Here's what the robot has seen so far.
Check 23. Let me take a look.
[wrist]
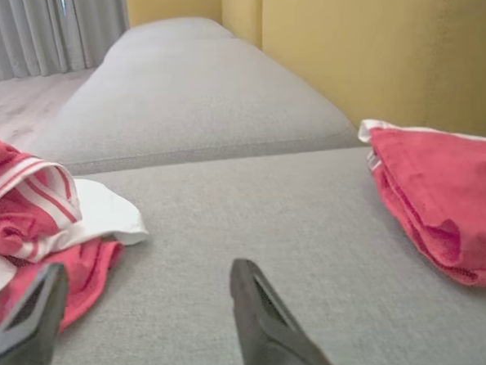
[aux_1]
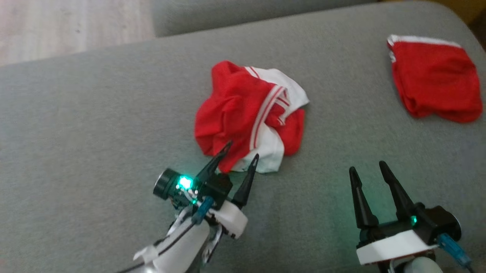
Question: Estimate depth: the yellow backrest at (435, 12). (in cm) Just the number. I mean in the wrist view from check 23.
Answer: 56.9

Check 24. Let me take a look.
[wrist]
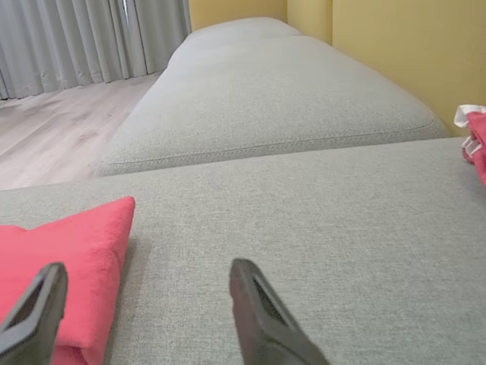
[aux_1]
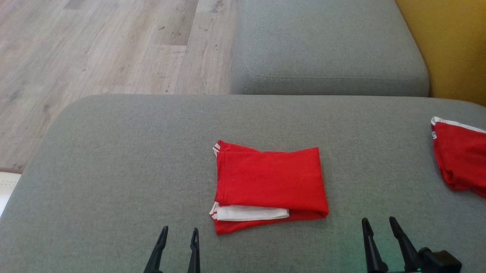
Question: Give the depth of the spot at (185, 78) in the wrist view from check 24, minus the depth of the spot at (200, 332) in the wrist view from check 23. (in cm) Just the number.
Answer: 81.1

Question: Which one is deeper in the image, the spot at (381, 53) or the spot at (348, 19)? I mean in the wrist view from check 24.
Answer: spot at (348, 19)

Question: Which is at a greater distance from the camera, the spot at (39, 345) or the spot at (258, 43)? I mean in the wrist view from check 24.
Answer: spot at (258, 43)

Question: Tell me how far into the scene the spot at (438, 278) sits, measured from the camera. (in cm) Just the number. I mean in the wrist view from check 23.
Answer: 26.0

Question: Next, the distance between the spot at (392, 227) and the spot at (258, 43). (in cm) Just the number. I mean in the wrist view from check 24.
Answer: 123.4

